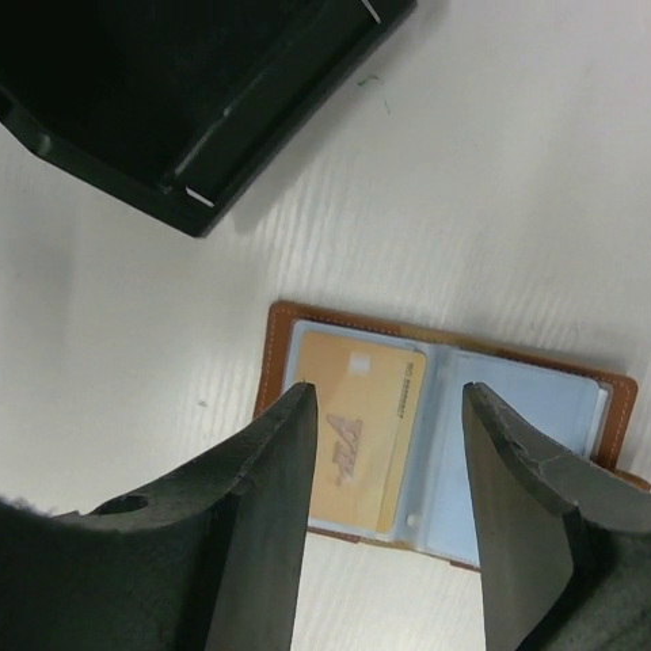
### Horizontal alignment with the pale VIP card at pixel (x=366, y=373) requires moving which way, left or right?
Confirmed: left.

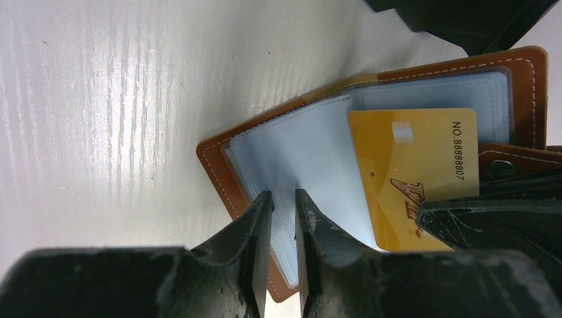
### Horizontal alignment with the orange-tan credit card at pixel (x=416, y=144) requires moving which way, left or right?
Confirmed: right.

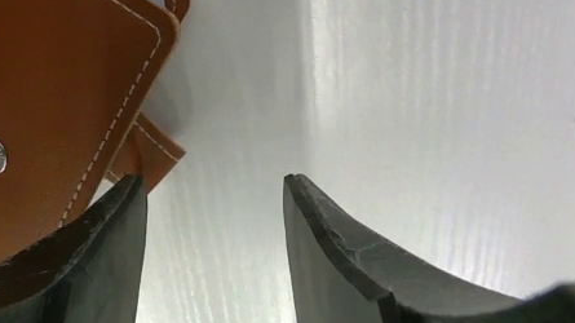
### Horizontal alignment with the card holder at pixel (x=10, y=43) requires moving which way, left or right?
Confirmed: left.

